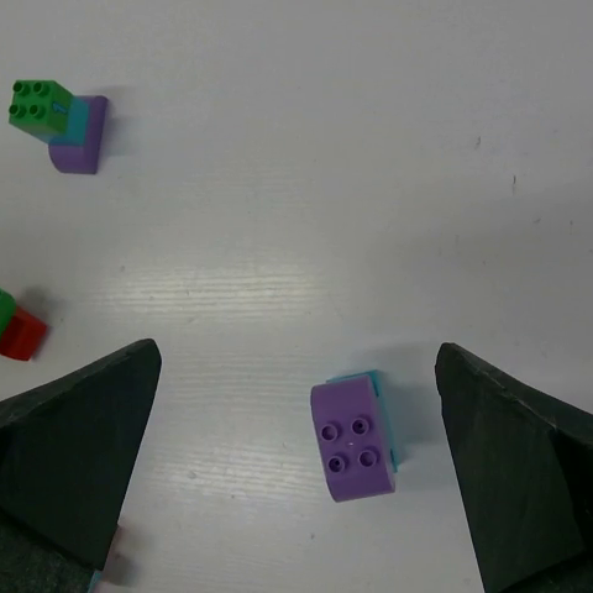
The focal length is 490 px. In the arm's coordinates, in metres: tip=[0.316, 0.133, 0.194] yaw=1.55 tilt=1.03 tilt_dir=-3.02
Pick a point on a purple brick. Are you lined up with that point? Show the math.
Purple brick: pixel (345, 407)
Going straight down, the gripper lands at: (369, 358)
Error right in the image ≈ -0.003 m
Error up in the image ≈ -0.025 m
Image right, in the arm's axes = (cos(yaw), sin(yaw)) = (cos(1.55), sin(1.55)) = (0.021, 1.000)
Image up, in the arm's axes = (-sin(yaw), cos(yaw)) = (-1.000, 0.021)
Move = error right * image right + error up * image up = -0.003 * (0.021, 1.000) + (-0.025) * (-1.000, 0.021) = (0.025, -0.004) m
Target = tip + move = (0.316, 0.133) + (0.025, -0.004) = (0.341, 0.129) m
Length of the move = sqrt(0.025^2 + (-0.004)^2) = 0.025 m
Lined up (within 0.02 m)? 0.025 >= 0.02, so no
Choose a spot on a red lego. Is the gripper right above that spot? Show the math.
Red lego: pixel (21, 339)
Going straight down, the gripper lands at: (369, 358)
Error right in the image ≈ -0.255 m
Error up in the image ≈ 0.014 m
Image right, in the arm's axes = (cos(yaw), sin(yaw)) = (cos(1.55), sin(1.55)) = (0.021, 1.000)
Image up, in the arm's axes = (-sin(yaw), cos(yaw)) = (-1.000, 0.021)
Move = error right * image right + error up * image up = -0.255 * (0.021, 1.000) + 0.014 * (-1.000, 0.021) = (-0.019, -0.255) m
Target = tip + move = (0.316, 0.133) + (-0.019, -0.255) = (0.297, -0.122) m
Length of the move = sqrt((-0.019)^2 + (-0.255)^2) = 0.256 m
Lined up (within 0.02 m)? 0.256 >= 0.02, so no
